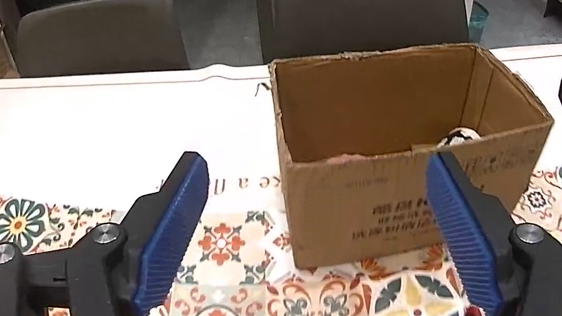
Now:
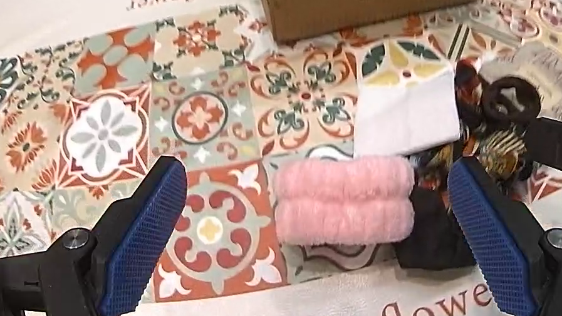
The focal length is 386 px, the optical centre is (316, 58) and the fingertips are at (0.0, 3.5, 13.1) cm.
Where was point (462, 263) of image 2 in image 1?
out of view
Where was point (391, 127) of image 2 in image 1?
out of view
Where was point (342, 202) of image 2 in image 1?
out of view
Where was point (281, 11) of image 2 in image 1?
[303, 251]
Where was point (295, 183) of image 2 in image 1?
out of view
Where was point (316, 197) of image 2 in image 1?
out of view
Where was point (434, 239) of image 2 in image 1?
out of view
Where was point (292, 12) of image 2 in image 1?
[314, 251]
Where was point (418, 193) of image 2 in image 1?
out of view
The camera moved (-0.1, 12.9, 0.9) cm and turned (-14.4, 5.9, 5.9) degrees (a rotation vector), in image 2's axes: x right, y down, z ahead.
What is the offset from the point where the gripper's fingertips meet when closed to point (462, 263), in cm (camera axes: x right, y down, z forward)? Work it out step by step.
In image 1: out of view, so can't triangulate
Estimated depth: about 20.0 cm
Right of the camera: about 8.9 cm
Down from the camera: about 12.5 cm
From the fingertips = (right, down, depth) - fingertips = (8.9, 12.5, 20.0) - (0.0, 3.5, 13.1) = (8.9, 9.0, 6.9) cm
Between the fingers? no
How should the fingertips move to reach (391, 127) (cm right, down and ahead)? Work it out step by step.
In image 1: out of view, so can't triangulate
Estimated depth: about 27.6 cm
Right of the camera: about 5.4 cm
Down from the camera: about 5.1 cm
From the fingertips = (right, down, depth) - fingertips = (5.4, 5.1, 27.6) - (0.0, 3.5, 13.1) = (5.4, 1.6, 14.5) cm
Between the fingers? no
